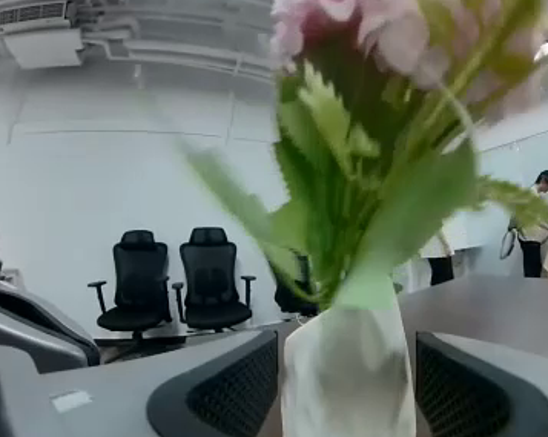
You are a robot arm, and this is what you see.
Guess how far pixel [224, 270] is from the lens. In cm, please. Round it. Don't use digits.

Two hundred twenty-one centimetres

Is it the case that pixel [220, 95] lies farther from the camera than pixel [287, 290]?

Yes

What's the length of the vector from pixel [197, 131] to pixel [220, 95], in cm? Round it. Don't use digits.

Fifty-one centimetres

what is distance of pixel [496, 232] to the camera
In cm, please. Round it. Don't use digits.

Two hundred forty-four centimetres

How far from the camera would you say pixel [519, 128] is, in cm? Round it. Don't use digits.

Two hundred two centimetres

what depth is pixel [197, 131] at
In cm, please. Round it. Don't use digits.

Two hundred fifty centimetres

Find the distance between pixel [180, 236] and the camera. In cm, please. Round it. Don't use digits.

Two hundred thirty-six centimetres

